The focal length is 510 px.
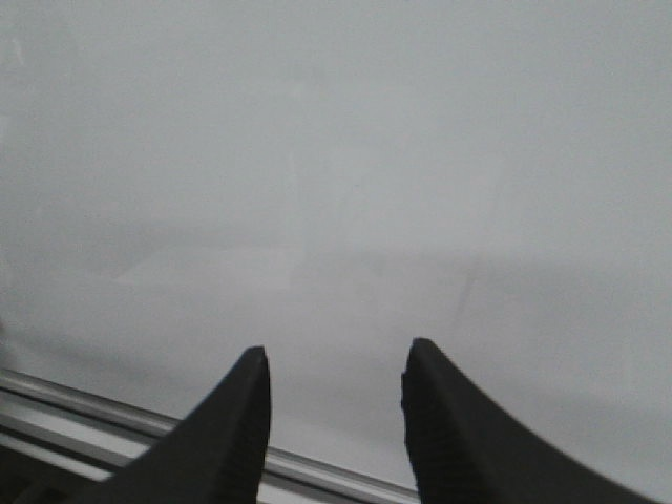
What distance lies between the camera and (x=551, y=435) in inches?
10.32

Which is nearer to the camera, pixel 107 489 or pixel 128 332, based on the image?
pixel 107 489

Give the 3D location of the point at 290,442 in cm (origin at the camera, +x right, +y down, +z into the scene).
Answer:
(-3.2, 13.1, 33.6)

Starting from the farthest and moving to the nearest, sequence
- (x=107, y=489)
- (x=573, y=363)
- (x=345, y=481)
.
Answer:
(x=345, y=481) > (x=573, y=363) > (x=107, y=489)

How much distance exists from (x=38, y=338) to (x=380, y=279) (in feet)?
0.922

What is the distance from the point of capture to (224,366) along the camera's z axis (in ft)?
1.087

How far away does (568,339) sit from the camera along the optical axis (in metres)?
0.236

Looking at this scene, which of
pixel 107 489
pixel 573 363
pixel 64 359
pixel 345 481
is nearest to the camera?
pixel 107 489

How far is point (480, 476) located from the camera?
6.8 cm

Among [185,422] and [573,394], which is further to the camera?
[573,394]

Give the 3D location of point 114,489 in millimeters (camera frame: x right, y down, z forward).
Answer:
(-28, 31, 64)

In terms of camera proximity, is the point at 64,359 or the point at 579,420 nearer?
the point at 579,420

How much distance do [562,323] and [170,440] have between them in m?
0.202

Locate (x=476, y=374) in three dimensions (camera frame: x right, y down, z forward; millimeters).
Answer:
(69, 68, 262)

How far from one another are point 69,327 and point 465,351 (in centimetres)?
27.7

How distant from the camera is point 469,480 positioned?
73 mm

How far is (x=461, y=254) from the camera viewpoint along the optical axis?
0.773 ft

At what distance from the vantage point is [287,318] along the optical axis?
0.292 metres

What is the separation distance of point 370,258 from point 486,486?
19.1cm

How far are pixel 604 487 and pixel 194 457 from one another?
0.174 feet

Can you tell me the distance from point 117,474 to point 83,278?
0.308 meters

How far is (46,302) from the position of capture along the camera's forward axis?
36.5 cm

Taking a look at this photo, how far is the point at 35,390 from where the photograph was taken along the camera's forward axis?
1.316ft
